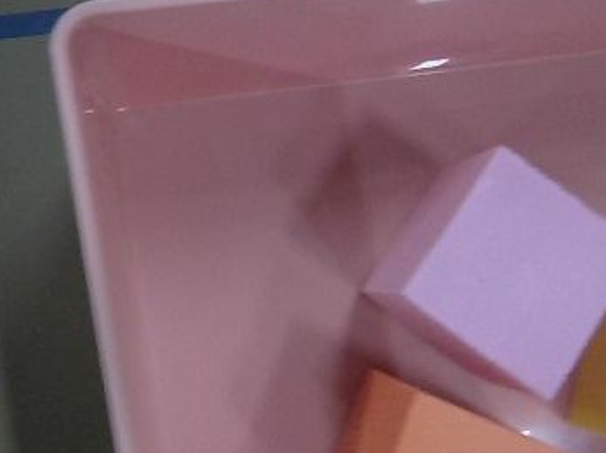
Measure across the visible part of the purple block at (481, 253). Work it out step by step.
Actual size ≈ 7.9 cm
Endpoints: (416, 210), (595, 329)
Size in the image = √((595 - 416)² + (329 - 210)²) = 215 px
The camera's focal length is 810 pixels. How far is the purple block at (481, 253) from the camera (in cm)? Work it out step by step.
Distance from the camera = focal length × actual size / size in the image = 810 × 7.9 / 215 = 29.8 cm
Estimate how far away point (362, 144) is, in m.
0.34
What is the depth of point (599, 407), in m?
0.31
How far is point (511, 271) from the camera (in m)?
0.28
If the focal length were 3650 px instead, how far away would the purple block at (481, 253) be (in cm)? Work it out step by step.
Distance from the camera = focal length × actual size / size in the image = 3650 × 7.9 / 215 = 134.1 cm
